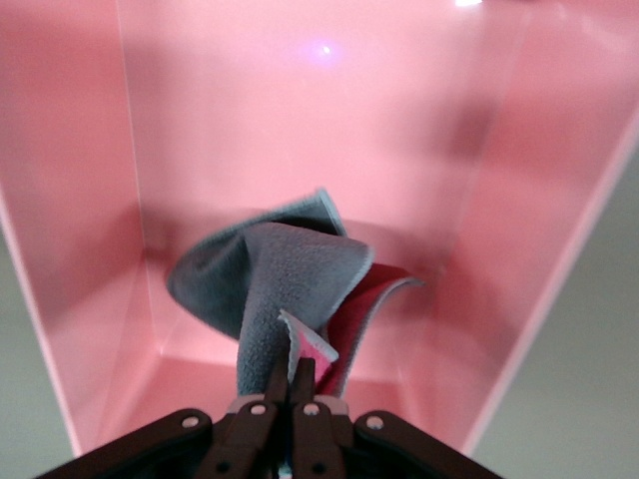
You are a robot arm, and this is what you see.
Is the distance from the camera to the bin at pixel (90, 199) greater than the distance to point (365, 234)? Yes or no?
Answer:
No
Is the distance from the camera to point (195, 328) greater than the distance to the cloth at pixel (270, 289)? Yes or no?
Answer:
Yes
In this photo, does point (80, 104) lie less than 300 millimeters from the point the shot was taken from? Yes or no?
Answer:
Yes
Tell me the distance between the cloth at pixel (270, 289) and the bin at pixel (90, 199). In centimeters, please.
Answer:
11.9 centimeters
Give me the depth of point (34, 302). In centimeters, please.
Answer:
About 18.2 centimeters from the camera.
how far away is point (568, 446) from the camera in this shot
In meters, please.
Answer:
I'd say 0.384 meters.
